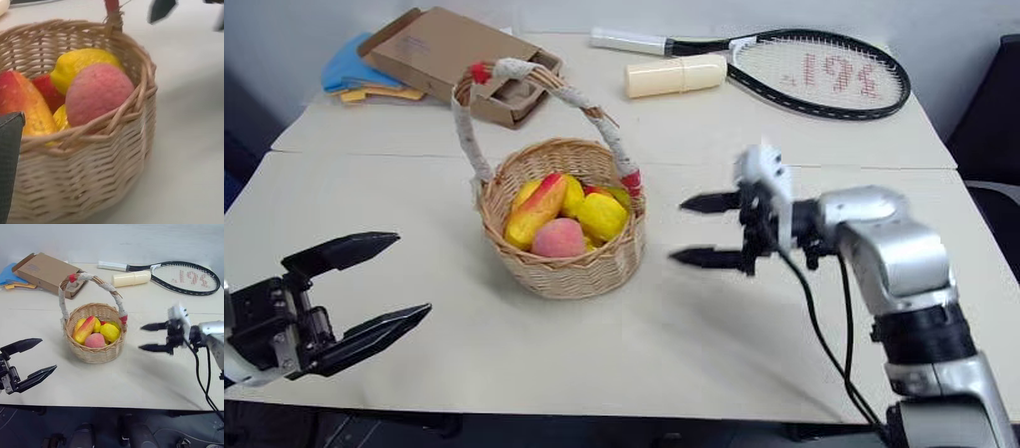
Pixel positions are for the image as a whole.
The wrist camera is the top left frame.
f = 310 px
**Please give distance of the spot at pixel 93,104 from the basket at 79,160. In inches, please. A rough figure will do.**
about 2 in

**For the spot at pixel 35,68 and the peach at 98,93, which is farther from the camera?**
the spot at pixel 35,68

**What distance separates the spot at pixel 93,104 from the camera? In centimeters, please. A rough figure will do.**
about 23 cm

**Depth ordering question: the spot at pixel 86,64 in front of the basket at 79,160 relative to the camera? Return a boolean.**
false

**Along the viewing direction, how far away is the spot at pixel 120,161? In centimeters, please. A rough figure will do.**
about 22 cm

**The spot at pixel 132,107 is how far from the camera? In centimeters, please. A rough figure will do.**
about 21 cm

